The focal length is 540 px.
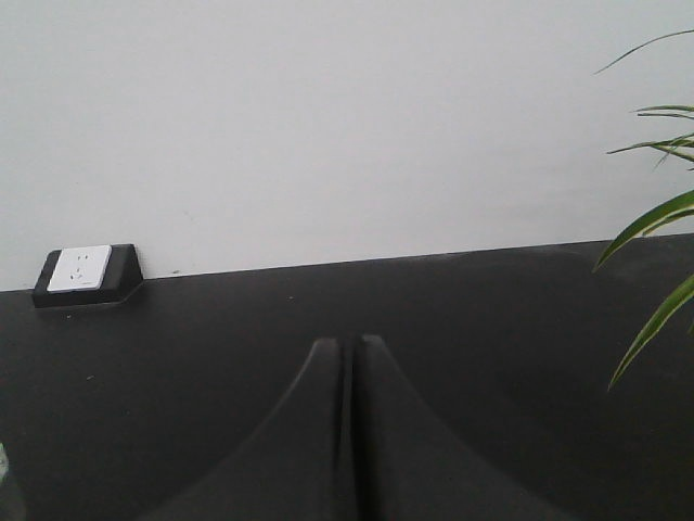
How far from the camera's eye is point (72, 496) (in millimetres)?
478

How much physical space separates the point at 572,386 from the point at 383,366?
524 mm

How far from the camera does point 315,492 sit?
2.57 inches

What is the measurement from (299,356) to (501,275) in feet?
1.152

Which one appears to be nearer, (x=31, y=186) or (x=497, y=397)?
(x=497, y=397)

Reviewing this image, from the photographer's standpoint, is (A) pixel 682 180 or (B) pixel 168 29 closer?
(B) pixel 168 29

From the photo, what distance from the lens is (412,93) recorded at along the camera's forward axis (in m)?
0.834

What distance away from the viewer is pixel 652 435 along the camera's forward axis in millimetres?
483

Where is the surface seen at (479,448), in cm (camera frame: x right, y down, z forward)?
(12.1, 18.2, 48.1)

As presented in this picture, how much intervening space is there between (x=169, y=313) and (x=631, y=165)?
775 mm

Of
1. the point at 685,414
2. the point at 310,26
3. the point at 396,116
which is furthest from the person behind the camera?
the point at 396,116

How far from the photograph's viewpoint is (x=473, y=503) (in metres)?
0.064

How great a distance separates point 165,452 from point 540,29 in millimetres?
747

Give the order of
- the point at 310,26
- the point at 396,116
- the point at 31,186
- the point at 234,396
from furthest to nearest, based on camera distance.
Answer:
the point at 31,186 > the point at 396,116 > the point at 310,26 > the point at 234,396

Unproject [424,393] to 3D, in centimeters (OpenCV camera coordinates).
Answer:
(8.4, 15.6, 56.3)

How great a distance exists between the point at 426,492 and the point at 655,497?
0.456 meters

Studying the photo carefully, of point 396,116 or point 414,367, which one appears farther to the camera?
point 396,116

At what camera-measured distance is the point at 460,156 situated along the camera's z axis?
0.874 meters

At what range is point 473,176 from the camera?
88.7 centimetres

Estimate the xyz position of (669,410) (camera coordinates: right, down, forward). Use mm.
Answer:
(309, 157, 513)

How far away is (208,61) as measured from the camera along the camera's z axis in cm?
81.9

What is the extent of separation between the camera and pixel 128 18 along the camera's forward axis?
2.607 ft

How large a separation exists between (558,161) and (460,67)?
228 mm
